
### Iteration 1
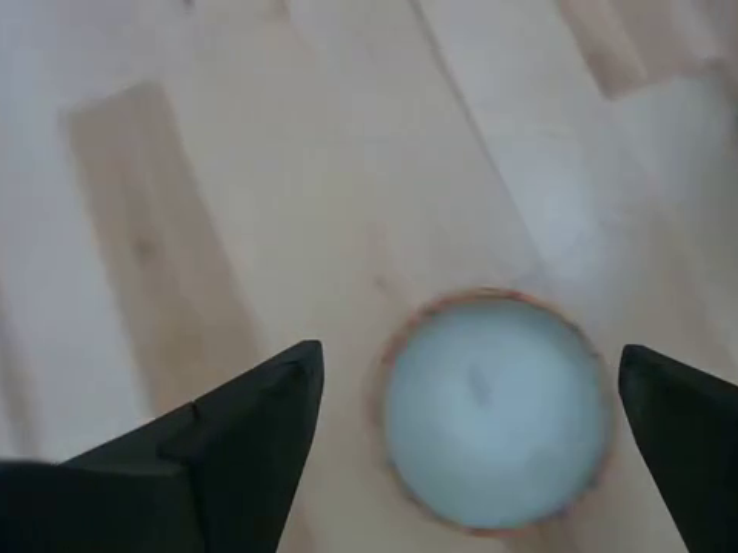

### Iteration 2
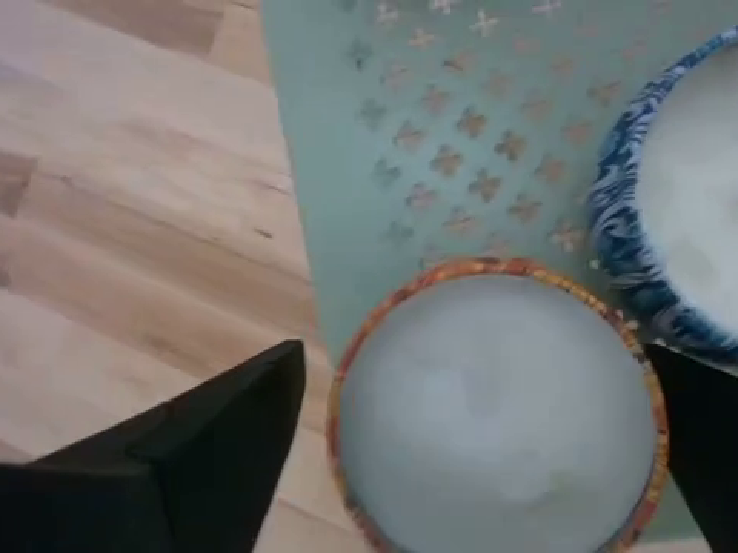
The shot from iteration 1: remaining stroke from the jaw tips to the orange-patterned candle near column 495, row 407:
1.5 cm.
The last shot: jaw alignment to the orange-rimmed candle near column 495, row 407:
Right 0.4 cm; down 0.7 cm.
